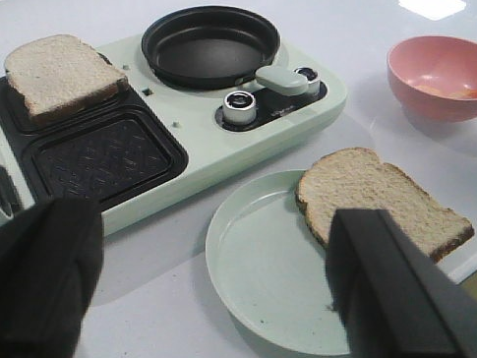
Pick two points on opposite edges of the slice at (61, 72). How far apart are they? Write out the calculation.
Actual span ≈ 9.9 cm
Edge pixels: (19, 92), (100, 56)
Span in the image = sqrt((100 - 19)^2 + (92 - 56)^2) = 89 px
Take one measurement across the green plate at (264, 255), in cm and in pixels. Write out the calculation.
Actual span ≈ 15.5 cm
Edge pixels: (245, 184), (289, 348)
Span in the image = sqrt((289 - 245)^2 + (348 - 184)^2) = 170 px
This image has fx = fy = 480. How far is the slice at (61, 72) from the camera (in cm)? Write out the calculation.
Depth = focal length * actual span / span in the image = 480 * 9.9 / 89 = 53.4 cm
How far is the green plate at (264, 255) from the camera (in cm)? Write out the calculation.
Depth = focal length * actual span / span in the image = 480 * 15.5 / 170 = 43.8 cm
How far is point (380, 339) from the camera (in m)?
0.079
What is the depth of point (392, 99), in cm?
60.6
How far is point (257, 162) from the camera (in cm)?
49.4
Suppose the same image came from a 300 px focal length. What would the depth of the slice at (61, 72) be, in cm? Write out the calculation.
Depth = focal length * actual span / span in the image = 300 * 9.9 / 89 = 33.4 cm
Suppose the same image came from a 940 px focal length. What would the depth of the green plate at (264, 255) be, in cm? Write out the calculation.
Depth = focal length * actual span / span in the image = 940 * 15.5 / 170 = 85.7 cm
